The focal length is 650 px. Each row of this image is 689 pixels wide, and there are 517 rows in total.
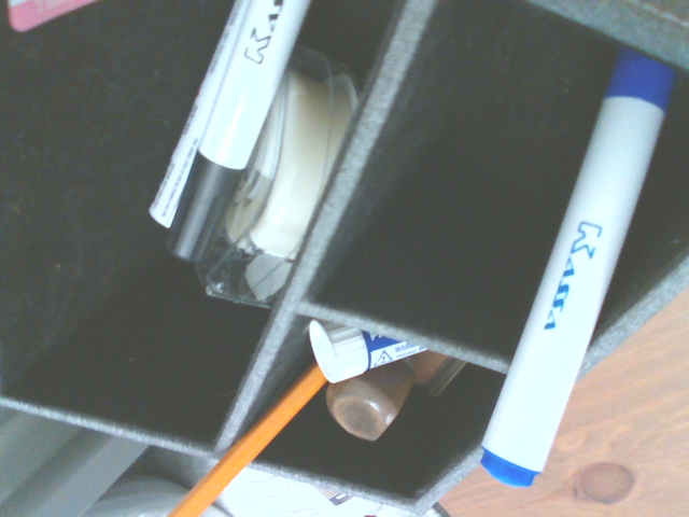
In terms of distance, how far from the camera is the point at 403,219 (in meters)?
0.191

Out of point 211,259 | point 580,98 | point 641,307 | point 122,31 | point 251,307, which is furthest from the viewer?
point 251,307

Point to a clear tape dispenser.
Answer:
(281, 189)

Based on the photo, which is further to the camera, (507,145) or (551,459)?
(551,459)

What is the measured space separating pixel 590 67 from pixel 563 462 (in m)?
0.170

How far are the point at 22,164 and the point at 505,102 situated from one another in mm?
135

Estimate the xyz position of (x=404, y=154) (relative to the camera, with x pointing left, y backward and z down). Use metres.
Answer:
(-0.015, -0.169, -0.025)

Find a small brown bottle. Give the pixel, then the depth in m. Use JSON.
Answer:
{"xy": [368, 399], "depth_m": 0.203}

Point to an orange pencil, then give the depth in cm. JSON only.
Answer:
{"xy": [251, 445], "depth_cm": 21.3}

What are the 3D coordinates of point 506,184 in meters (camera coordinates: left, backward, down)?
(-0.052, -0.211, -0.022)

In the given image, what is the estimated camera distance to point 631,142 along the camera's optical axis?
0.448ft

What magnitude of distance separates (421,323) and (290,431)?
0.284 ft

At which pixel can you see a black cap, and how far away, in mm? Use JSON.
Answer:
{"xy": [205, 211], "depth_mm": 206}

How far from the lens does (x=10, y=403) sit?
0.218 m

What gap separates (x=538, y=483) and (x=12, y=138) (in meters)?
0.249

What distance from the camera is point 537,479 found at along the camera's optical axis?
29.0 centimetres

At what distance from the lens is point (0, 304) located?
186 mm

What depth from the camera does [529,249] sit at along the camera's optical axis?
0.194 m

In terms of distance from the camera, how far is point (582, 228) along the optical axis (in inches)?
5.44

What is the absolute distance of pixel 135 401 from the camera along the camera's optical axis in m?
0.227

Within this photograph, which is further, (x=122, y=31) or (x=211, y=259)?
(x=211, y=259)

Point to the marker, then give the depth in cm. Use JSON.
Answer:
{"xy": [578, 262], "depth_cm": 13.8}
